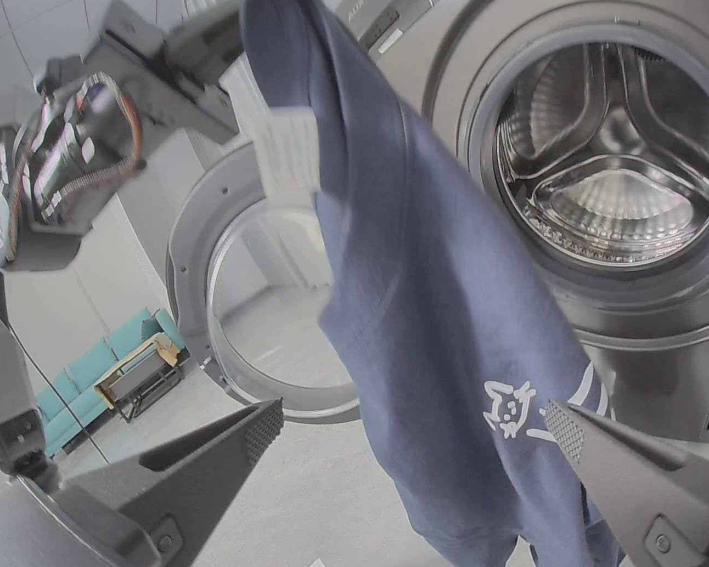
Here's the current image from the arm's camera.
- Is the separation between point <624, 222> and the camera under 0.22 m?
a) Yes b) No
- b)
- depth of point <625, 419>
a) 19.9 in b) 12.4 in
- b)
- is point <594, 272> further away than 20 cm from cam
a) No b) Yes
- b)
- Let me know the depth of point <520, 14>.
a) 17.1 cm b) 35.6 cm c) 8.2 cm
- a)
